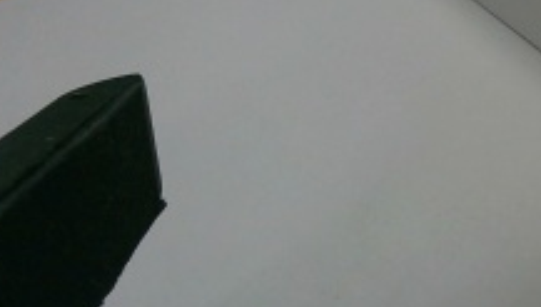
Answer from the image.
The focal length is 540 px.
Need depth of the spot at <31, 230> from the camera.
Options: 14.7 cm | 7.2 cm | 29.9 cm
7.2 cm

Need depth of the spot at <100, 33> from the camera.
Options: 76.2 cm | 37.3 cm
37.3 cm

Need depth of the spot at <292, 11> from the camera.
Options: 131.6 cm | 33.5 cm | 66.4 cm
33.5 cm

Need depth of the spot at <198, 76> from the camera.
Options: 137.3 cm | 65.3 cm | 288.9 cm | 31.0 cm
31.0 cm

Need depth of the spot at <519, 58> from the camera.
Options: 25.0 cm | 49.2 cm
25.0 cm

